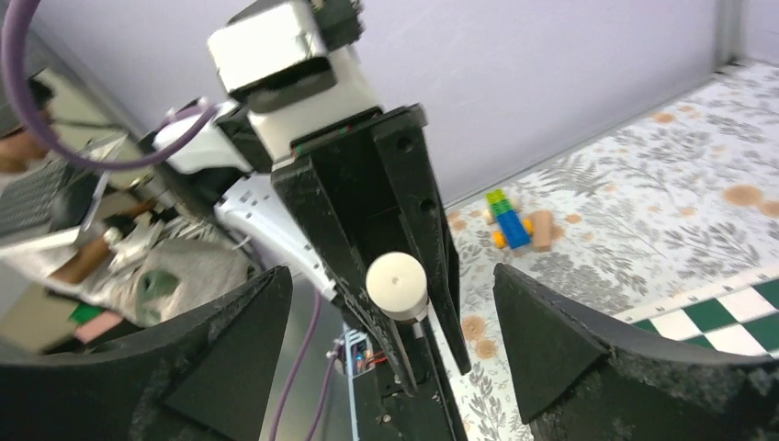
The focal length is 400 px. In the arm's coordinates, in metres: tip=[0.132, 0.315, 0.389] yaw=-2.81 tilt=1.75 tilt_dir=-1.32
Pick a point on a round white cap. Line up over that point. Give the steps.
Round white cap: at (396, 279)
Going straight down, the gripper lands at: (396, 280)
Error right in the picture ≈ -0.001 m
Error up in the picture ≈ 0.001 m
Picture right, in the arm's axes = (cos(yaw), sin(yaw)) = (cos(-2.81), sin(-2.81)) = (-0.946, -0.326)
Picture up, in the arm's axes = (-sin(yaw), cos(yaw)) = (0.326, -0.946)
Move = error right × picture right + error up × picture up = -0.001 × (-0.946, -0.326) + 0.001 × (0.326, -0.946) = (0.001, -0.001) m
Goal = tip + move = (0.132, 0.315) + (0.001, -0.001) = (0.133, 0.314) m
Length of the move = √(0.001² + (-0.001)²) = 0.001 m
Lined up already (within 0.02 m)? 0.001 < 0.02, so yes
